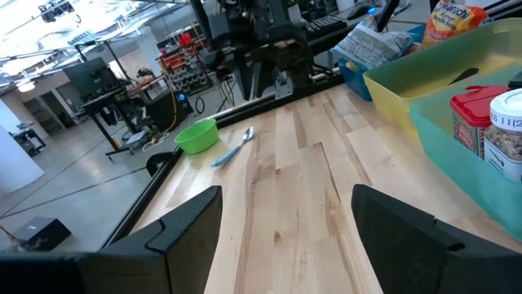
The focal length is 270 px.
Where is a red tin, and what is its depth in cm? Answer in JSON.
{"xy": [475, 114], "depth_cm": 23.6}
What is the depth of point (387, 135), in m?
0.416
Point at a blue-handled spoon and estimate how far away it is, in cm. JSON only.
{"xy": [233, 151], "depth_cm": 59.2}
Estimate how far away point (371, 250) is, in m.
0.091
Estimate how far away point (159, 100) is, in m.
4.305
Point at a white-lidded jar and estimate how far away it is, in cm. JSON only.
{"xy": [507, 131], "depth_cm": 18.2}
